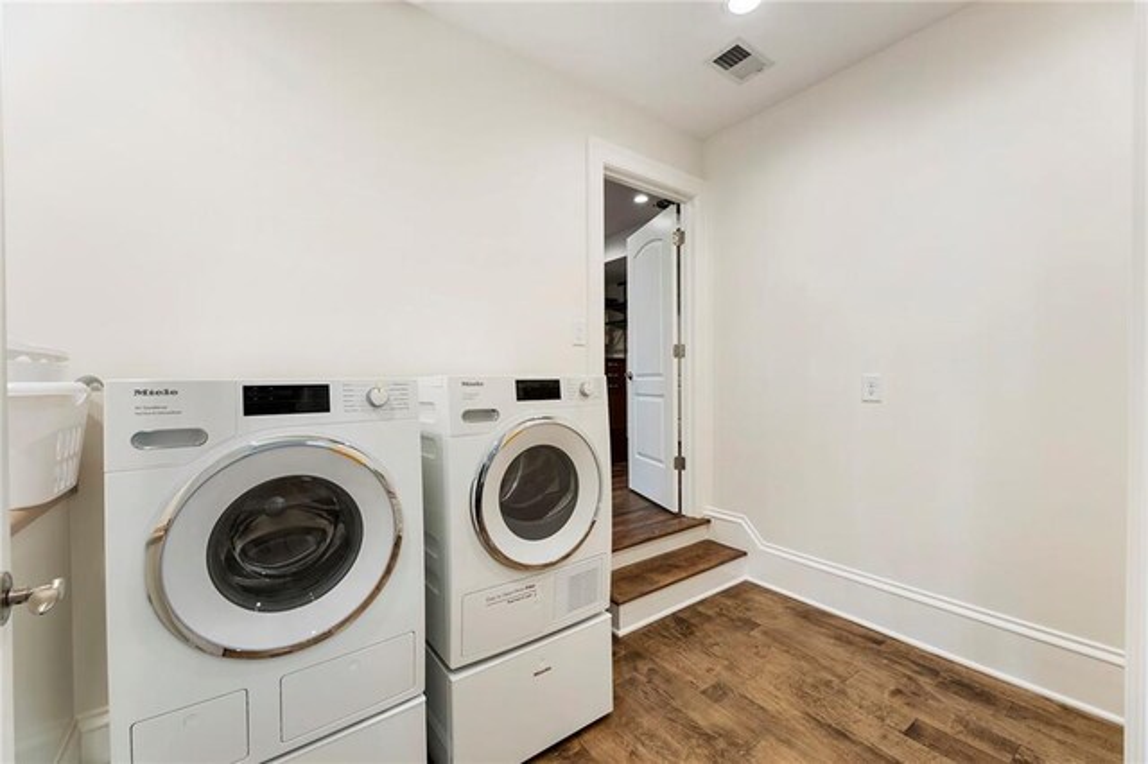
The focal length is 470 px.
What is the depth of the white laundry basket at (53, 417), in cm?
96.5
